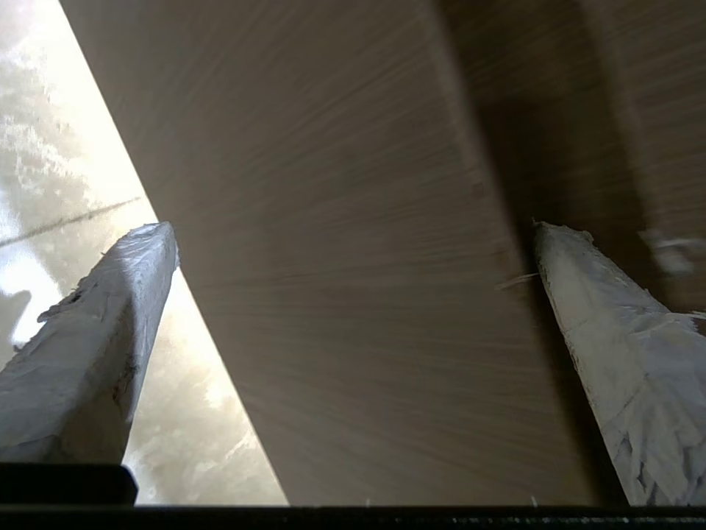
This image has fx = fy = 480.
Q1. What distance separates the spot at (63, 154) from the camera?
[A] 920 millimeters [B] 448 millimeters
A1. B

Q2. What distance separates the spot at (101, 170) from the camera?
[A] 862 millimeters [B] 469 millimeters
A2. B

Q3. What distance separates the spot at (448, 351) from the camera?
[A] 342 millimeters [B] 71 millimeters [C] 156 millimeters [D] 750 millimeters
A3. C

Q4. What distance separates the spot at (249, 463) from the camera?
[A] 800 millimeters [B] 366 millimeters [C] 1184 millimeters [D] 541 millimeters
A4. D

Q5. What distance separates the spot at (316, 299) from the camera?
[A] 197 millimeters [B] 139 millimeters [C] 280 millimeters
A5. A

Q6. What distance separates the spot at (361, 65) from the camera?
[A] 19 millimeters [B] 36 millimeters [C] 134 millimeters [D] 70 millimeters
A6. C

